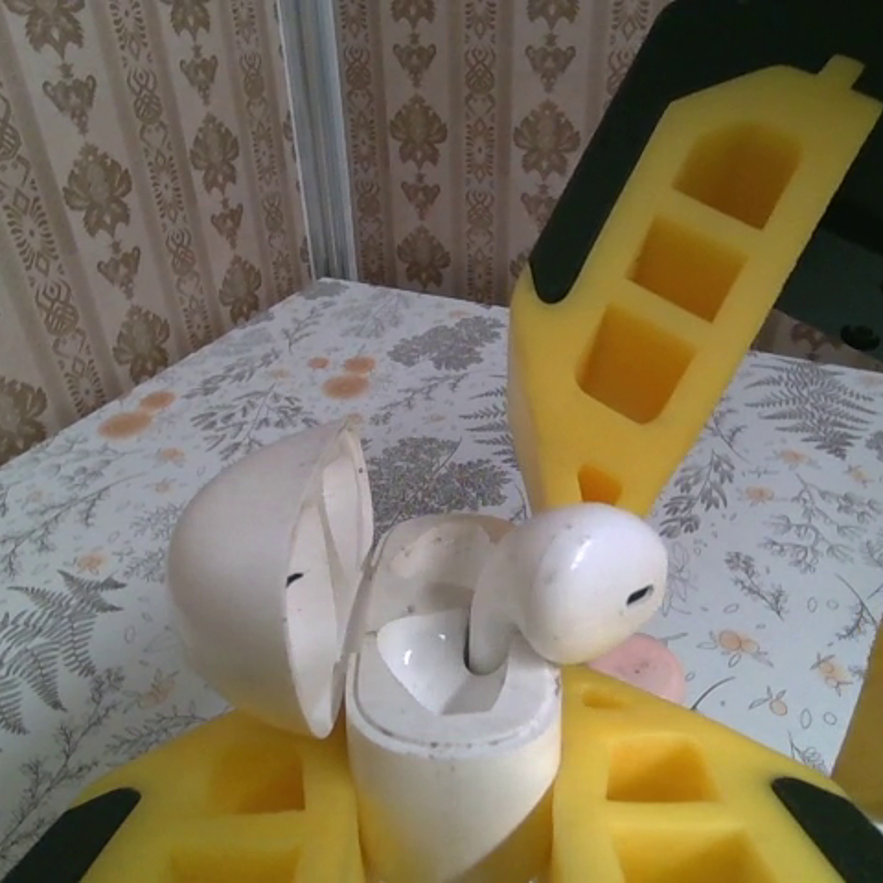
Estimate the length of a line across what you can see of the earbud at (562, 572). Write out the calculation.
Real size ~ 1.4 cm
Edge pixels: (556, 510), (573, 663)
Size in pixels = sqrt((573 - 556)**2 + (663 - 510)**2) = 154 px
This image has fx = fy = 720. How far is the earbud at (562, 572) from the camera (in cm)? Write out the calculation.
Depth = focal length * real size / size in pixels = 720 * 1.4 / 154 = 6.5 cm
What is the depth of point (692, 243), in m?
0.08
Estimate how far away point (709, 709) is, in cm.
34.3
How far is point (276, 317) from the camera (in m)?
0.75
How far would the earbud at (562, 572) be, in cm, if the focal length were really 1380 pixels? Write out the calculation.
Depth = focal length * real size / size in pixels = 1380 * 1.4 / 154 = 12.5 cm
